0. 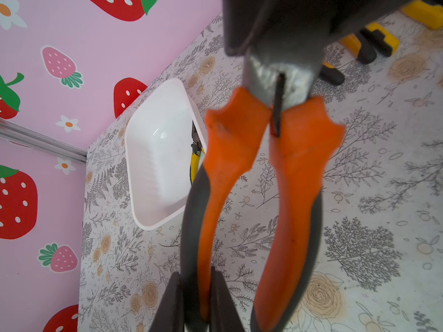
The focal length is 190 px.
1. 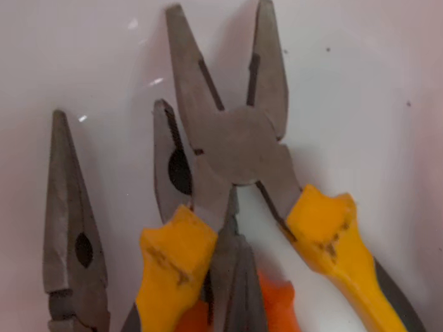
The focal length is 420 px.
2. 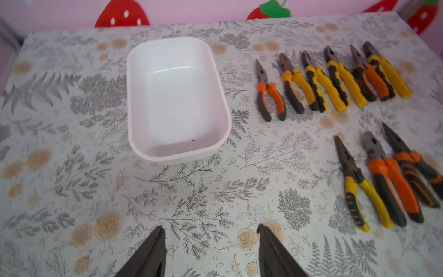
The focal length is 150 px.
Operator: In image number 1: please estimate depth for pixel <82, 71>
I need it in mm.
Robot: 136 millimeters
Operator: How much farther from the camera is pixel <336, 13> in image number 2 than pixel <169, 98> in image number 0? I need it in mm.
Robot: 135 millimeters
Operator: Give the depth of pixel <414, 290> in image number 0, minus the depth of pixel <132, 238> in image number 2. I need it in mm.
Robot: -69 millimeters
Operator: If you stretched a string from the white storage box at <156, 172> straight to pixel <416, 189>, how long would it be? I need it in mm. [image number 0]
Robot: 358 millimeters
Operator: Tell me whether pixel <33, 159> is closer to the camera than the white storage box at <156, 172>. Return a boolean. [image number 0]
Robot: False
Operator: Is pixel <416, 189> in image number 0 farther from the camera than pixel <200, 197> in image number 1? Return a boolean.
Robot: True
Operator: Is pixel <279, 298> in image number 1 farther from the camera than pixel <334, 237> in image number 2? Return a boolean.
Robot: False
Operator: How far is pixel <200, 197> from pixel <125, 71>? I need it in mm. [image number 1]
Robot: 48 millimeters
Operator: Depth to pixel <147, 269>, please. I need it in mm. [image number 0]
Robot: 316 millimeters
